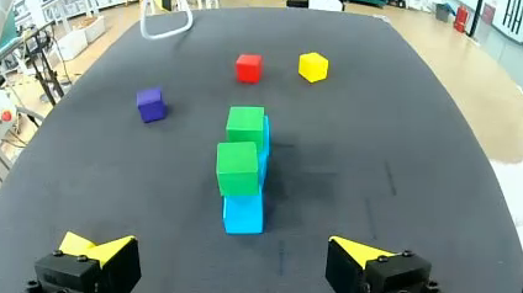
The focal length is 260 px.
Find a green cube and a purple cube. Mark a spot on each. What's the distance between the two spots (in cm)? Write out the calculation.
Green cube: pixel (238, 159), depth ≈ 19.0 cm
Purple cube: pixel (151, 104), depth ≈ 30.0 cm
Gap across the image ≈ 12.4 cm
Depth gap = 30.0 - 19.0 = 11.0 cm
Total distance = √(gap across the image² + depth gap²) = √(12.4² + 11.0²) = 16.6 cm
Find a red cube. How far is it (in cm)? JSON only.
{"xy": [249, 63], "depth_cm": 34.5}
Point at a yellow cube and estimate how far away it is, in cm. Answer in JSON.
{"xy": [312, 67], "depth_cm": 34.3}
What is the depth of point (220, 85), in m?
0.363
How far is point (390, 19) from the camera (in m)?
2.793
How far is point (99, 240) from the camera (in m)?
0.207
